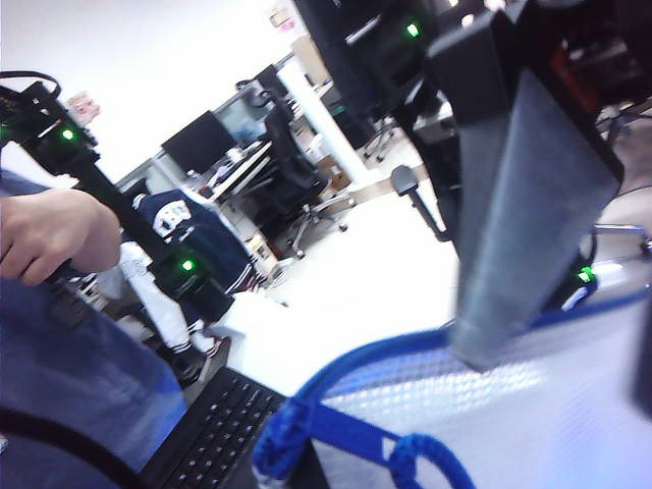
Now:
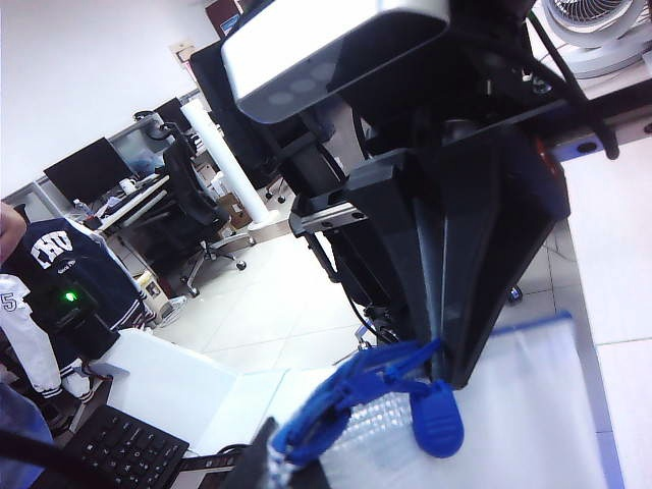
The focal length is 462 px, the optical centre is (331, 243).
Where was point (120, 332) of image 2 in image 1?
[235, 296]
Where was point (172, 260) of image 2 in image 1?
[279, 224]
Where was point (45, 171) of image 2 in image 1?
[162, 146]
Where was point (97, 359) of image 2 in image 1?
[216, 321]
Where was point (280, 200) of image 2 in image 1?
[379, 159]
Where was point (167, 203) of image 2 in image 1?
[271, 169]
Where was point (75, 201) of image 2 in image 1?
[190, 172]
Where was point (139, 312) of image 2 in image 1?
[251, 275]
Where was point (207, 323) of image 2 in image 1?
[314, 284]
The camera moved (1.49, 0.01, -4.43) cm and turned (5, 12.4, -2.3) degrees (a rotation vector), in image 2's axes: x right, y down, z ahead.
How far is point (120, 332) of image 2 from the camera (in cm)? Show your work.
Match in image 1: (235, 296)
Lens distortion: small
Without the rotation = (235, 296) rotated by (-5, -12.4, 2.3) degrees = (118, 337)
Parallax in y = 337 − 332 = 5 px, too small to triangulate
Estimated depth ≈ 79.7 cm
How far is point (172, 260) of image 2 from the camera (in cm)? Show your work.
Match in image 1: (279, 224)
Lens distortion: small
Without the rotation = (279, 224) rotated by (-5, -12.4, 2.3) degrees = (174, 260)
Parallax in x = 174 − 172 = 2 px, too small to triangulate
Estimated depth ≈ 358.3 cm
